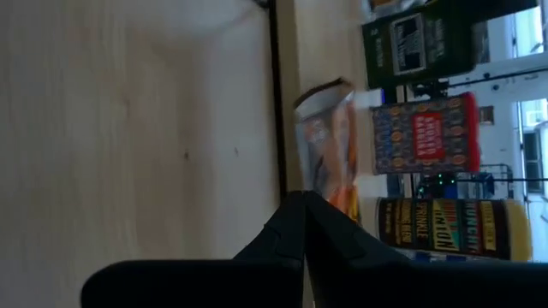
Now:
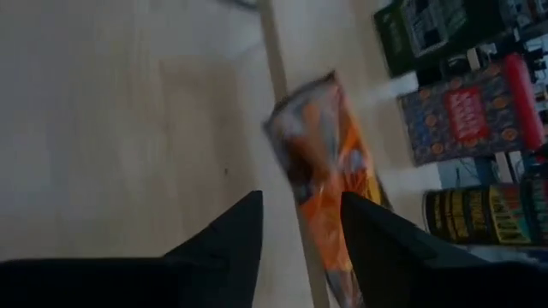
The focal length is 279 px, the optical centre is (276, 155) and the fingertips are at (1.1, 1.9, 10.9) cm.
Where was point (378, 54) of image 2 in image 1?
[361, 64]
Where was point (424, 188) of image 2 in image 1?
[377, 195]
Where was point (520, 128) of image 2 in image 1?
[467, 156]
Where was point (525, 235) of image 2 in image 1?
[455, 244]
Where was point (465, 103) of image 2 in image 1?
[427, 126]
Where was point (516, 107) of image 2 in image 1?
[468, 137]
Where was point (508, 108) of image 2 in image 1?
[461, 137]
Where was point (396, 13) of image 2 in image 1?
[385, 31]
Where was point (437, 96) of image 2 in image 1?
[405, 115]
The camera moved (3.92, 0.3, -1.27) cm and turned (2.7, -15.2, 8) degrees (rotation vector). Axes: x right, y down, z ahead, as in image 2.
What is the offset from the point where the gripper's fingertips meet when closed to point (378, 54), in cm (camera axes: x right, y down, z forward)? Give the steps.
Same point in image 1: (361, 64)
Lens distortion: small
Corrected for the turn = (361, 64) rotated by (-2.7, 15.2, -8) degrees = (434, 51)
Shift in x = 434 - 378 = 56 px
Pixels from centre = 434 - 276 = 158 px
Depth = (focal length * move right - pixels from centre * move ahead) / shift = (279 * 3.92 - 158 * (-1.27)) / 56 = (1093.68 - (-200.66)) / 56 = 1294.34 / 56 = 23.1 cm
Right of the camera = (x - centre x) * depth / focal length = (378 - 276) * 23.1 / 279 = 8.4 cm
Down from the camera = (y - centre y) * depth / focal length = (54 - 155) * 23.1 / 279 = -8.4 cm
Offset = (right, down, depth) - fingertips = (8.4, -8.4, 23.1) - (1.1, 1.9, 10.9) = (7.3, -10.3, 12.2) cm
Between the fingers? no
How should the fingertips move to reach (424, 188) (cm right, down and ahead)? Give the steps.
Same point in image 1: (377, 195)
Lens distortion: small
Corrected for the turn = (377, 195) rotated by (-2.7, 15.2, -8) degrees = (480, 193)
Shift in x = 480 - 424 = 56 px
Pixels from centre = 480 - 276 = 204 px
Depth = (focal length * move right - pixels from centre * move ahead) / shift = (279 * 3.92 - 204 * (-1.27)) / 56 = (1093.68 - (-259.08)) / 56 = 1352.76 / 56 = 24.2 cm
Right of the camera = (x - centre x) * depth / focal length = (424 - 276) * 24.2 / 279 = 12.8 cm
Down from the camera = (y - centre y) * depth / focal length = (188 - 155) * 24.2 / 279 = 2.9 cm
Offset = (right, down, depth) - fingertips = (12.8, 2.9, 24.2) - (1.1, 1.9, 10.9) = (11.7, 1.0, 13.3) cm
Between the fingers? no
